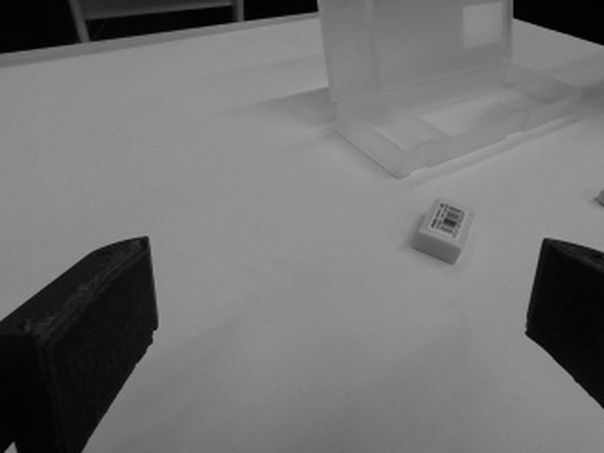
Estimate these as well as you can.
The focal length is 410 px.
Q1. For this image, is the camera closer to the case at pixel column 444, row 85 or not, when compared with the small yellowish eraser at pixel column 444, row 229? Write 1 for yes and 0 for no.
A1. 0

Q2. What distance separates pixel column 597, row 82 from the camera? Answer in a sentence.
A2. It's 40.9 centimetres away.

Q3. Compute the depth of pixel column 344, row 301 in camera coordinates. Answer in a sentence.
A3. I'd say 18.7 centimetres.

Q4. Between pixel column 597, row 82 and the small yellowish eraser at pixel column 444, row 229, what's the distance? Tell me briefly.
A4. About 33.7 centimetres.

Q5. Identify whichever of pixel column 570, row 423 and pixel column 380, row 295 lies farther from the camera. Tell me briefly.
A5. Pixel column 380, row 295, by depth.

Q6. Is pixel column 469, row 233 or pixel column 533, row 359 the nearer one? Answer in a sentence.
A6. That would be pixel column 533, row 359.

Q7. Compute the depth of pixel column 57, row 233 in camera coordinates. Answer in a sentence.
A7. It's roughly 21.1 centimetres from the lens.

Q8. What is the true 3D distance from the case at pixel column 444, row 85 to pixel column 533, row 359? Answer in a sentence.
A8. It's about 25.3 centimetres.

